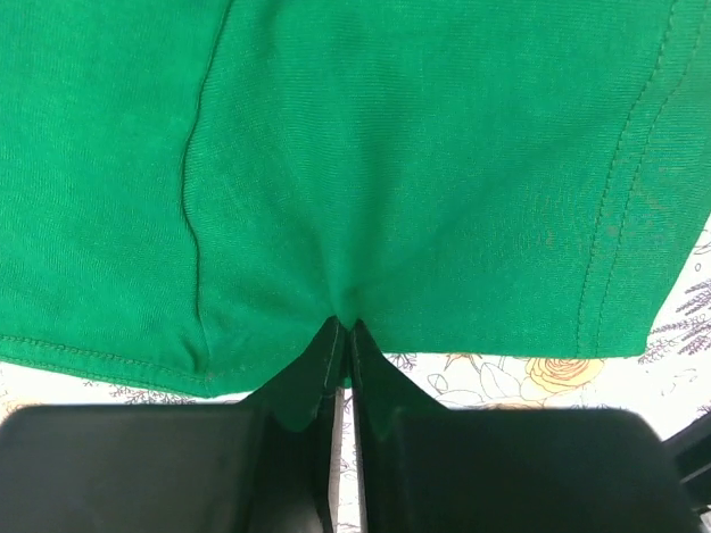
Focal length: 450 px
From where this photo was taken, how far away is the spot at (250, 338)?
I'd estimate 15.4 cm.

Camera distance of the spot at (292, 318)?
Estimated at 14.7 cm.

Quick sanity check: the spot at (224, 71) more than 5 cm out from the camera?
yes

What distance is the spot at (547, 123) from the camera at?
About 11.1 cm from the camera.

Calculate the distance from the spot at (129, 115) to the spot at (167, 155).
Somewhere around 1.3 cm.

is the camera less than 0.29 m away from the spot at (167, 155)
yes

